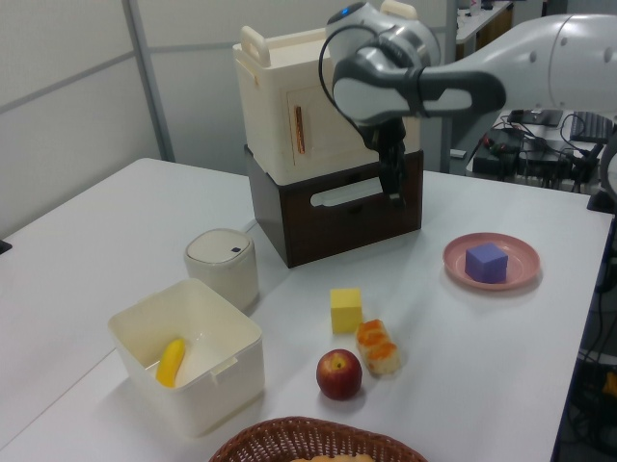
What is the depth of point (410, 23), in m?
0.857
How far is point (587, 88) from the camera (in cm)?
64.5
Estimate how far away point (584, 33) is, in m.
0.640
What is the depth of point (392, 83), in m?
0.772
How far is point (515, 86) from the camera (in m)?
0.697
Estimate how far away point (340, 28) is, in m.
0.884
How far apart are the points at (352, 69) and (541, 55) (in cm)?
24.6
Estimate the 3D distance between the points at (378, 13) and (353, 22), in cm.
4.0
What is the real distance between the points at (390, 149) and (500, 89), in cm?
32.3
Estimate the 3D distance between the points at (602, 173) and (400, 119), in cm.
41.6
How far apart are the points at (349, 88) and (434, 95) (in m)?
0.125
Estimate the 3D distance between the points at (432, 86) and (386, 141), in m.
0.257
